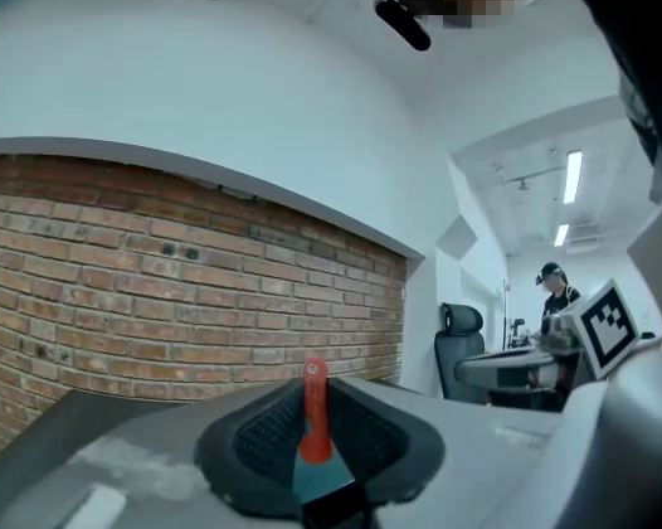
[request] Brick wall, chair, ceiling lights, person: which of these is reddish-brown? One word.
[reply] Wall
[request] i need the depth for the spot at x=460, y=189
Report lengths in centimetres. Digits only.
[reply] 97.8
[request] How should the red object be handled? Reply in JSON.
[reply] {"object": "slim red object", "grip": "keep it held between both jaws", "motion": "move slowly and avoid hitting the table"}
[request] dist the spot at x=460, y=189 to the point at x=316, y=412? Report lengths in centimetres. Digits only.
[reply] 127.5
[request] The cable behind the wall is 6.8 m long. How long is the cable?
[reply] The cable is 6.8 m long.
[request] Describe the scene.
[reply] A black gripper holds a slim red object above a grey table, with a brick wall ahead. To the right, a person in a dark cap is in a bright white room, near a dark chair. A black and white square marker is mounted on equipment nearby.
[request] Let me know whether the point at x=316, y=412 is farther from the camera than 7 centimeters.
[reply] yes
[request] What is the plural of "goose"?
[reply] Geese
